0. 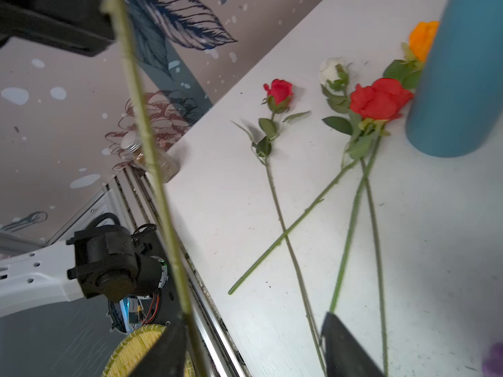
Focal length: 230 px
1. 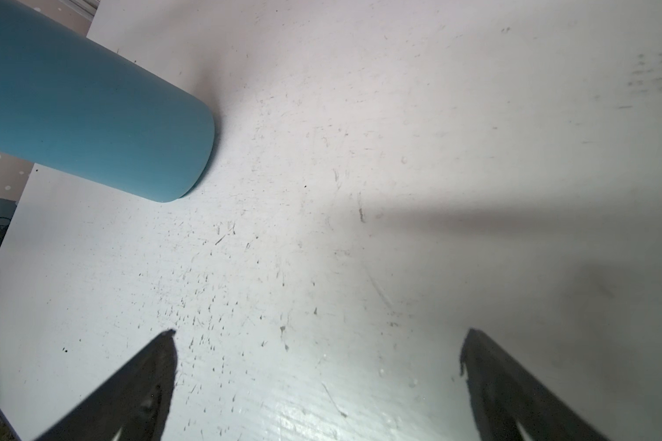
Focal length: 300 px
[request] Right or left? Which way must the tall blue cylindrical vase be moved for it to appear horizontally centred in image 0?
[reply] left
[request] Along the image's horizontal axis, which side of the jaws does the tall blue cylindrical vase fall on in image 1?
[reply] left
